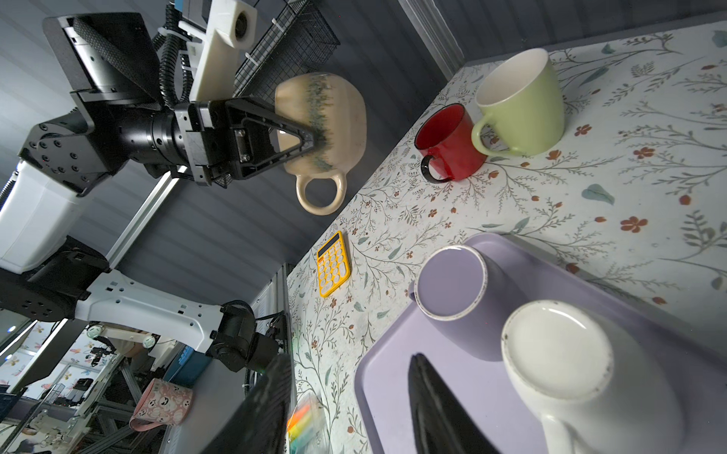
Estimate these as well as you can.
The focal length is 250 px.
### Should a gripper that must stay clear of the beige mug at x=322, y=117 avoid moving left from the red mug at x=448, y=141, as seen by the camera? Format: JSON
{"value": "yes"}

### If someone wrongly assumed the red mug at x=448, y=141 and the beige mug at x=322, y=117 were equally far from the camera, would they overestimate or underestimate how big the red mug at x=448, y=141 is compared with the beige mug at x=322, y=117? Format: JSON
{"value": "underestimate"}

